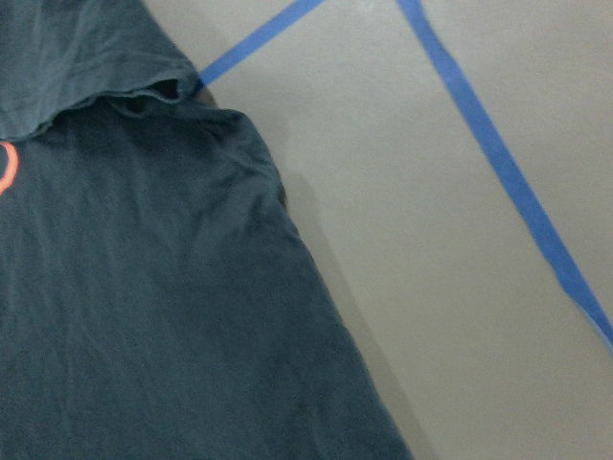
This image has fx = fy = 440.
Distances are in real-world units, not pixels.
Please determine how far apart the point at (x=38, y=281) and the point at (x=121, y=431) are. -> ~11.1 centimeters
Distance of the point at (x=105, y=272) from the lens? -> Approximately 27.4 centimeters.
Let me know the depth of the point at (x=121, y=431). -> Depth: 26.6 centimeters.
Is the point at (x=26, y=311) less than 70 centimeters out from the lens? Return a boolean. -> True
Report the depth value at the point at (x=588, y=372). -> Approximately 19.1 centimeters.
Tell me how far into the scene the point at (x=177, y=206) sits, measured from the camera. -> Around 25.9 centimeters.
